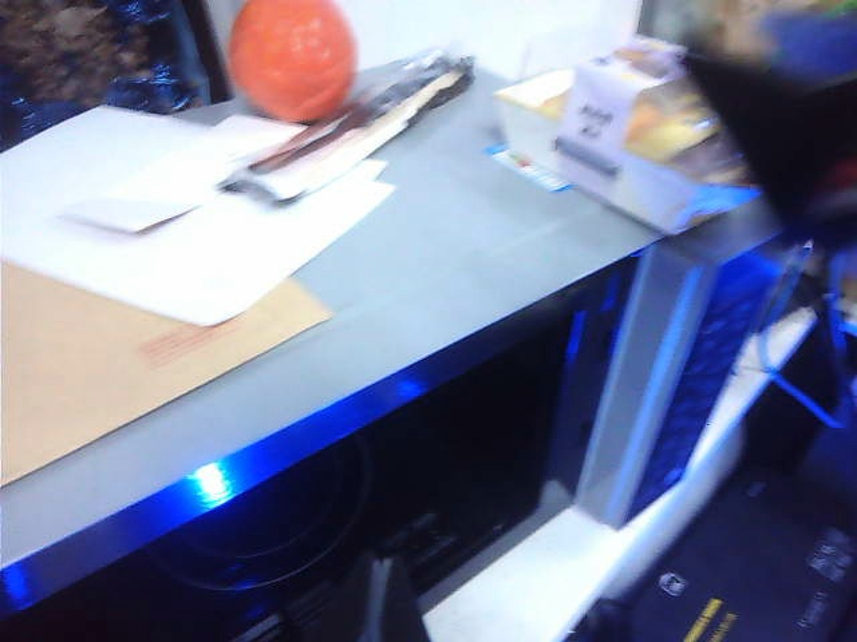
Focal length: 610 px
Question: What left/right and up/down correction puts the orange ball dead ahead of the jaws?
Answer: Left 0.075 m / up 0.044 m.

Question: Right or left: which way to slide the gripper toward the brown envelope?
Answer: Left.

Question: From the fingertips, how far forward (along the gripper axis) is the orange ball?
Answer: About 0.301 m.

Question: Ignoring left-right and up-down, how far ahead of the fingers along the gripper's pointing direction is the brown envelope?
Answer: About 0.121 m.

